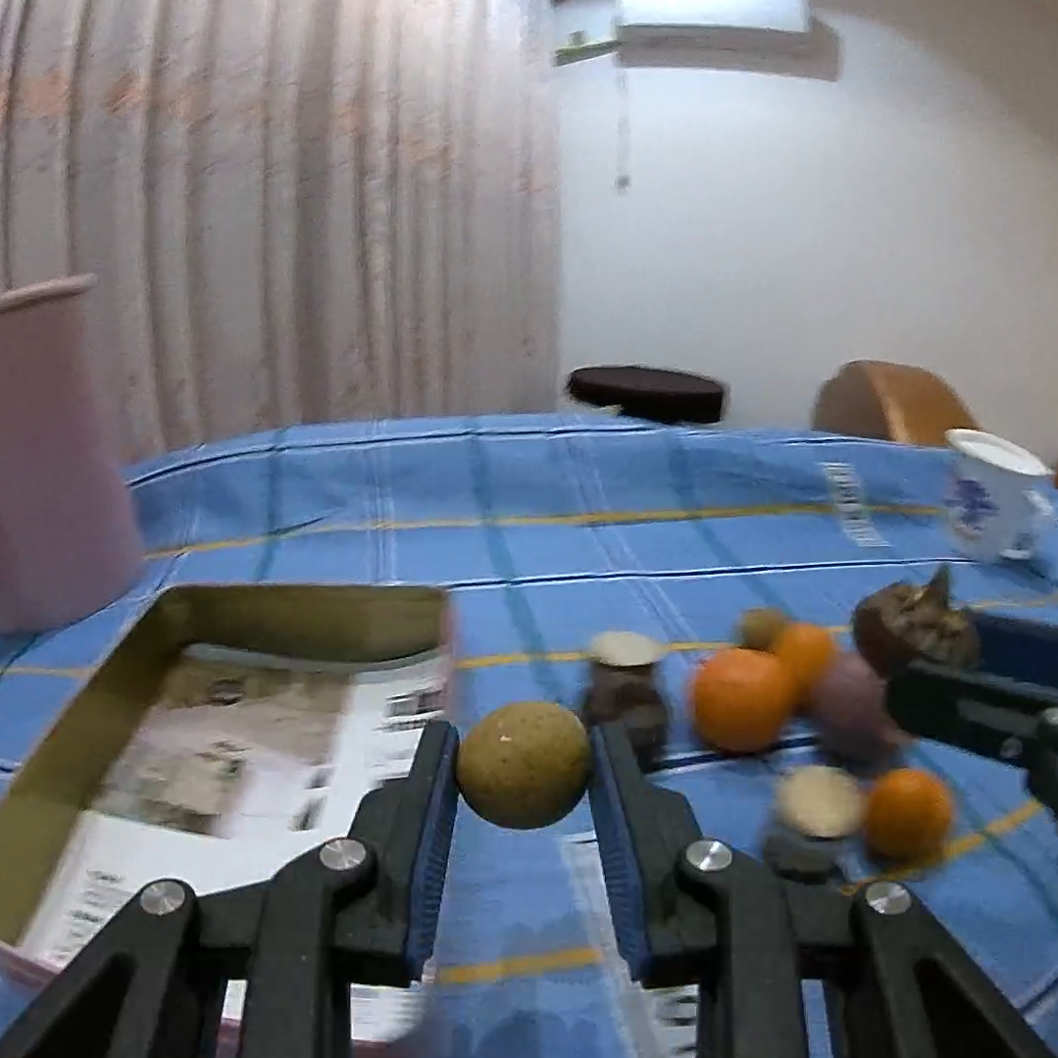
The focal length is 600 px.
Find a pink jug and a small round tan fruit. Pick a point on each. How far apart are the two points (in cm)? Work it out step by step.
Pink jug: at (40, 500), depth ≈ 28.0 cm
Small round tan fruit: at (525, 757), depth ≈ 10.6 cm
Gap in the image plane ≈ 30.4 cm
Depth gap = 28.0 - 10.6 = 17.4 cm
Distance = √(gap in the image plane² + depth gap²) = √(30.4² + 17.4²) = 35.0 cm
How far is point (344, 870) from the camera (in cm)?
7.3
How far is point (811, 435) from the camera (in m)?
0.50
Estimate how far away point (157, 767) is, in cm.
21.3
